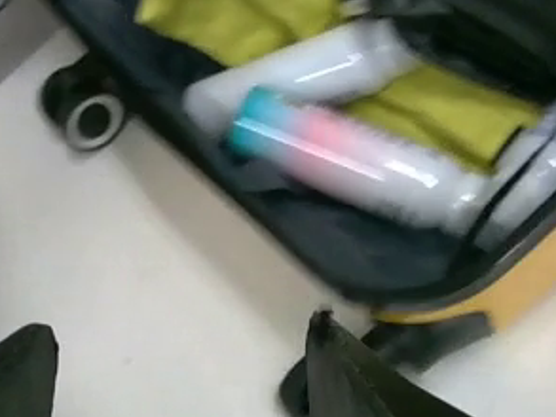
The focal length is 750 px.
camera-to-spot at <429, 76> distance: 433 mm.
nearer the camera, the spot at <444, 336> or the spot at <219, 402>: The spot at <444, 336>.
the spot at <492, 279> observed depth: 318 mm.
depth reading for the spot at <92, 393>: 499 mm.
depth of the spot at <348, 12>: 445 mm.
the spot at <452, 366> depth value: 422 mm.
